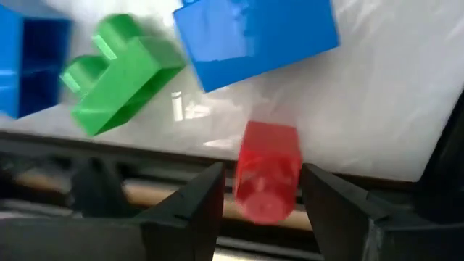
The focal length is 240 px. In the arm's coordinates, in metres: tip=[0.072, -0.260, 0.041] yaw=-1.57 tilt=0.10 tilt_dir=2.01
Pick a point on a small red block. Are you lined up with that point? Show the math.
Small red block: at (267, 168)
Where the gripper would land: (256, 135)
Error right in the image: about 0.005 m
Error up in the image: about 0.009 m (measured in the arm's xy plane; from this camera angle, the point appears below the landing spot)
Image right, in the arm's axes = (cos(yaw), sin(yaw)) = (cos(-1.57), sin(-1.57)) = (0.001, -1.000)
Image up, in the arm's axes = (-sin(yaw), cos(yaw)) = (1.000, 0.001)
Move = error right * image right + error up * image up = 0.005 * (0.001, -1.000) + 0.009 * (1.000, 0.001) = (0.009, -0.005) m
Target = tip + move = (0.072, -0.260) + (0.009, -0.005) = (0.081, -0.265) m
Distance to move = sqrt(0.009^2 + (-0.005)^2) = 0.010 m
Lined up (within 0.02 m)? 0.010 < 0.02, so yes
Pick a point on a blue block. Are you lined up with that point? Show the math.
Blue block: at (257, 36)
Where the gripper would land: (256, 135)
Error right in the image: about -0.001 m
Error up in the image: about 0.060 m
Image right, in the arm's axes = (cos(yaw), sin(yaw)) = (cos(-1.57), sin(-1.57)) = (0.001, -1.000)
Image up, in the arm's axes = (-sin(yaw), cos(yaw)) = (1.000, 0.001)
Move = error right * image right + error up * image up = -0.001 * (0.001, -1.000) + 0.060 * (1.000, 0.001) = (0.060, 0.001) m
Target = tip + move = (0.072, -0.260) + (0.060, 0.001) = (0.132, -0.259) m
Distance to move = sqrt(0.060^2 + 0.001^2) = 0.060 m
Lined up (within 0.02 m)? 0.060 >= 0.02, so no
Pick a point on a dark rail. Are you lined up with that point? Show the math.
Dark rail: at (109, 155)
Where the gripper would land: (256, 135)
Error right in the image: about -0.096 m
Error up in the image: about -0.013 m
Image right, in the arm's axes = (cos(yaw), sin(yaw)) = (cos(-1.57), sin(-1.57)) = (0.001, -1.000)
Image up, in the arm's axes = (-sin(yaw), cos(yaw)) = (1.000, 0.001)
Move = error right * image right + error up * image up = -0.096 * (0.001, -1.000) + (-0.013) * (1.000, 0.001) = (-0.013, 0.096) m
Target = tip + move = (0.072, -0.260) + (-0.013, 0.096) = (0.059, -0.164) m
Distance to move = sqrt((-0.013)^2 + 0.096^2) = 0.097 m
Lined up (within 0.02 m)? 0.097 >= 0.02, so no
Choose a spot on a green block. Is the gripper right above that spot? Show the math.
Green block: at (119, 75)
Where the gripper would land: (256, 135)
Error right in the image: about -0.068 m
Error up in the image: about 0.042 m
Image right, in the arm's axes = (cos(yaw), sin(yaw)) = (cos(-1.57), sin(-1.57)) = (0.001, -1.000)
Image up, in the arm's axes = (-sin(yaw), cos(yaw)) = (1.000, 0.001)
Move = error right * image right + error up * image up = -0.068 * (0.001, -1.000) + 0.042 * (1.000, 0.001) = (0.042, 0.068) m
Target = tip + move = (0.072, -0.260) + (0.042, 0.068) = (0.114, -0.192) m
Distance to move = sqrt(0.042^2 + 0.068^2) = 0.080 m
Lined up (within 0.02 m)? 0.080 >= 0.02, so no
